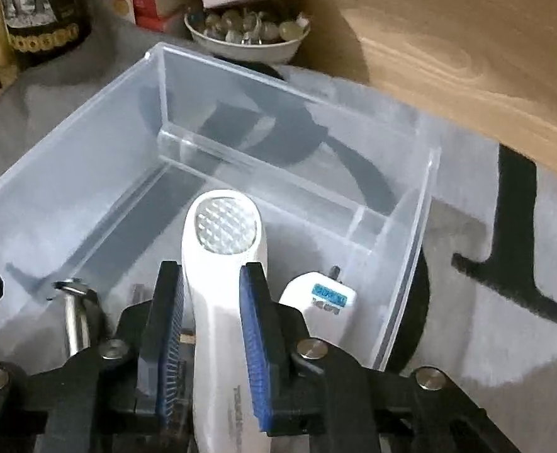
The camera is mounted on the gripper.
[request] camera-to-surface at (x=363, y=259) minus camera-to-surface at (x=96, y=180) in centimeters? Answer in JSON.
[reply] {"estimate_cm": 3.3}
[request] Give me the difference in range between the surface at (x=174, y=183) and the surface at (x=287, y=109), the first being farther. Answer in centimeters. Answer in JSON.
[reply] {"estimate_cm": 4.0}
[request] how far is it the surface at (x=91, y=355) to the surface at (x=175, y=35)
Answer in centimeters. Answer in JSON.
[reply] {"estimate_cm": 28.5}
